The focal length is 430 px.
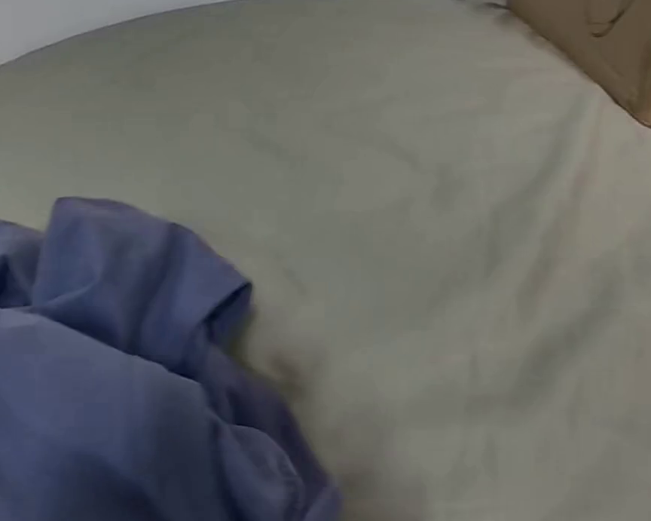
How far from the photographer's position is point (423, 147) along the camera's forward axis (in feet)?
0.888

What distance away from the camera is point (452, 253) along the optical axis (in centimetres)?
19.7

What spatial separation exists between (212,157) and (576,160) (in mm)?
245

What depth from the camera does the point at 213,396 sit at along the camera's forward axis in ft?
0.436

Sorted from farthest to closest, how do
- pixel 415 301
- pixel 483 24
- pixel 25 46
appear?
pixel 25 46 → pixel 483 24 → pixel 415 301

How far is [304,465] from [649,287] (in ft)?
0.630

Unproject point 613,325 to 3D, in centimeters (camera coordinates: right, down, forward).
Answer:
(13.0, 2.2, 16.5)

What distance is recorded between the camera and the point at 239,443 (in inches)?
4.70

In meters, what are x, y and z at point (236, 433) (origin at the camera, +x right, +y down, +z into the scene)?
(-0.027, 0.053, 0.122)

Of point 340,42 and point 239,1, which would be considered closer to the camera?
point 340,42

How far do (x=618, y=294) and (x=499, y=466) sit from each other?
11.4 cm

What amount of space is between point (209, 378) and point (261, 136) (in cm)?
19.8

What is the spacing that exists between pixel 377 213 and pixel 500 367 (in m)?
0.101

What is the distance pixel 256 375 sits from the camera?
15.4 centimetres

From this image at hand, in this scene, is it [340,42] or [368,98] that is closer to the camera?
[368,98]

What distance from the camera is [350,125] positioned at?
0.971 ft

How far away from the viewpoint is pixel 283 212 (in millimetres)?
223

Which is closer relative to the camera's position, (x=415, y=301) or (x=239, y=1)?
(x=415, y=301)

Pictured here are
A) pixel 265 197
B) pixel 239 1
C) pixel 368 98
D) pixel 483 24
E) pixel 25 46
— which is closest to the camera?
pixel 265 197

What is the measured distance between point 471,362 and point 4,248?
0.735ft

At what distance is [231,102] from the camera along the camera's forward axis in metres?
0.342

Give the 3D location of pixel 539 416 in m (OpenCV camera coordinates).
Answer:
(0.078, 0.053, 0.136)

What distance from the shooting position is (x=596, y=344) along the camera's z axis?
0.517ft
